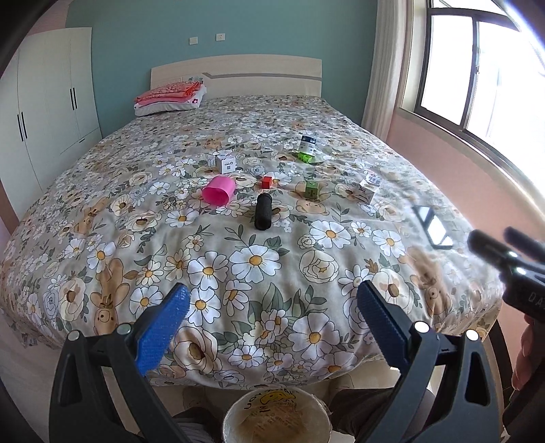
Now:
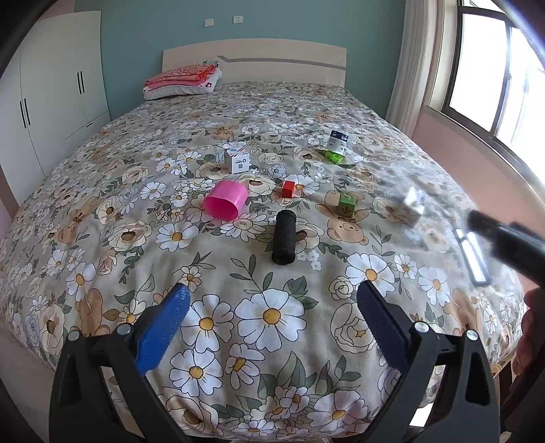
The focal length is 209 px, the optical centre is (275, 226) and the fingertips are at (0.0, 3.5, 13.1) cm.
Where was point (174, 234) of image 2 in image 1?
[180, 217]
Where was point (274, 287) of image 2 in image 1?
[257, 244]
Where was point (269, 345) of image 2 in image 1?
[254, 279]
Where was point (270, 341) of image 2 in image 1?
[255, 276]
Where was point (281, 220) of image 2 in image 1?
[260, 200]
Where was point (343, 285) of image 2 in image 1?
[308, 239]
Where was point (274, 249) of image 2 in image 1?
[255, 218]
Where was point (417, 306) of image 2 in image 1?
[371, 254]
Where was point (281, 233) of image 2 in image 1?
[261, 208]
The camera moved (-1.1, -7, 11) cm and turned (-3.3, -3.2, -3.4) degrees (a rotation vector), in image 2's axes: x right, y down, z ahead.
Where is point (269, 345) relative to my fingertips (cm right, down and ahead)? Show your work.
Match in image 1: (254, 279)
Lens distortion: too large to triangulate
Depth by eye ≈ 20.3 cm
Right of the camera ≈ -0.6 cm
Down from the camera ≈ 13.1 cm
Offset = (right, down, depth) − fingertips = (-0.6, 13.1, 20.3) − (0.0, 3.5, 13.1) = (-0.6, 9.6, 7.2) cm
Between the fingers? no
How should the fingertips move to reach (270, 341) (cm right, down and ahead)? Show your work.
Match in image 1: (255, 276)
Lens distortion: too large to triangulate
Depth by eye ≈ 20.6 cm
Right of the camera ≈ -0.5 cm
Down from the camera ≈ 12.7 cm
Offset = (right, down, depth) − fingertips = (-0.5, 12.7, 20.6) − (0.0, 3.5, 13.1) = (-0.5, 9.2, 7.5) cm
Between the fingers? no
